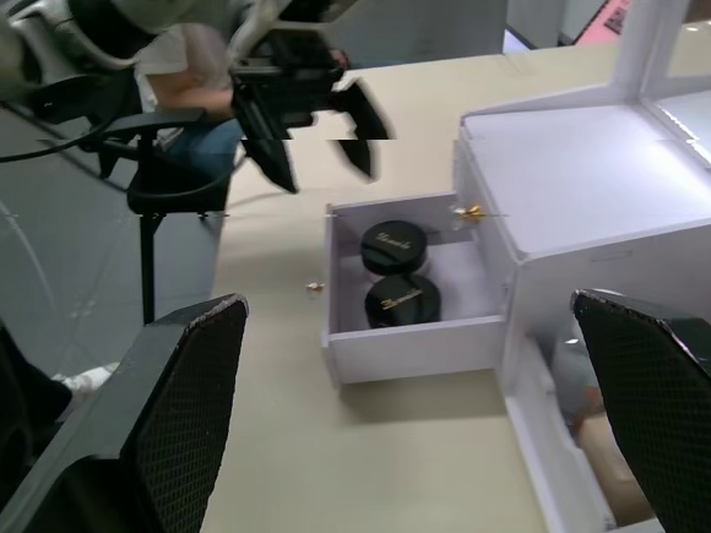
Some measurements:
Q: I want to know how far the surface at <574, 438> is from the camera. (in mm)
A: about 236 mm
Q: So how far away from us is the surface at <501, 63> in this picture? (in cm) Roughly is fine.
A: about 71 cm
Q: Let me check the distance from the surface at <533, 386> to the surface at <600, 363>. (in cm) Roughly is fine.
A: about 18 cm
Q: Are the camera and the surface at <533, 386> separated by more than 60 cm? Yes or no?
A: no
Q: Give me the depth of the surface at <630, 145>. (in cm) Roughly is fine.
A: about 30 cm
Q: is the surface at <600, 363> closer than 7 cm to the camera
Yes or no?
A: no
